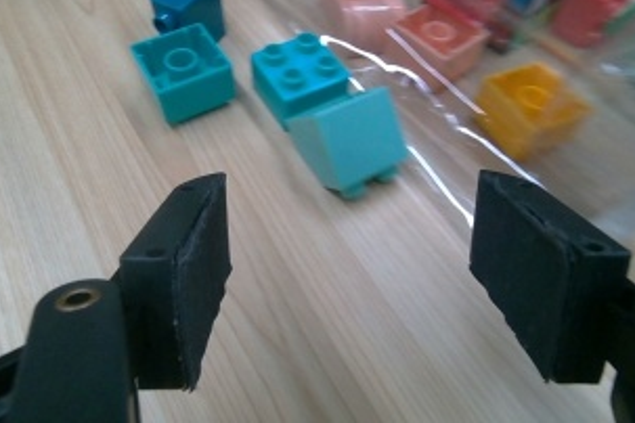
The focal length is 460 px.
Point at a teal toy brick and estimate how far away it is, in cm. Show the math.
Position in the image: (183, 61)
Edges: (169, 34), (207, 109)
Size in pixels = √((207 − 169)² + (109 − 34)²) = 84 px
Real size ≈ 3.6 cm
Distance = focal length × real size ÷ size in pixels = 460 × 3.6 ÷ 84 = 19.7 cm
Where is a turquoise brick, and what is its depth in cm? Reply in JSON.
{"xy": [300, 74], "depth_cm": 18.3}
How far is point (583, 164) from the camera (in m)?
0.190
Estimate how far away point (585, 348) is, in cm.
7.3
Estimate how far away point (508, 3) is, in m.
0.211
